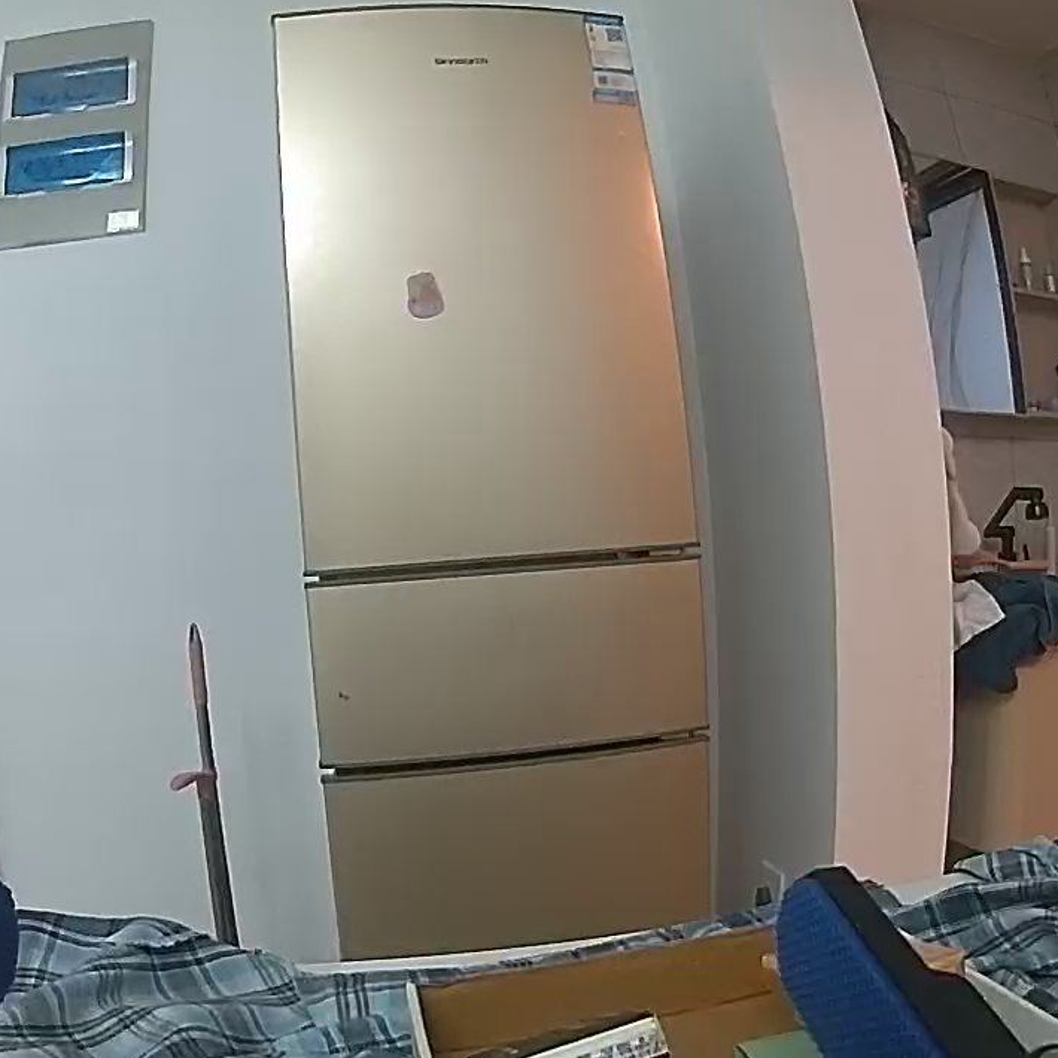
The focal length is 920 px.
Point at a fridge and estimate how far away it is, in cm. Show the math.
Location: (486, 356)
Endpoints: (299, 488), (689, 460)
Apparent span = √((689 − 299)² + (488 − 460)²) = 391 px
True span ≈ 51.5 cm
Distance from the camera = focal length × true span / apparent span = 920 × 51.5 / 391 = 121.2 cm
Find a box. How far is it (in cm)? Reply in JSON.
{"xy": [710, 990], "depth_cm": 41.3}
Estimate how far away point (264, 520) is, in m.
1.644
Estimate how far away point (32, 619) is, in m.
1.616
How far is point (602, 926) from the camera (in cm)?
118.0
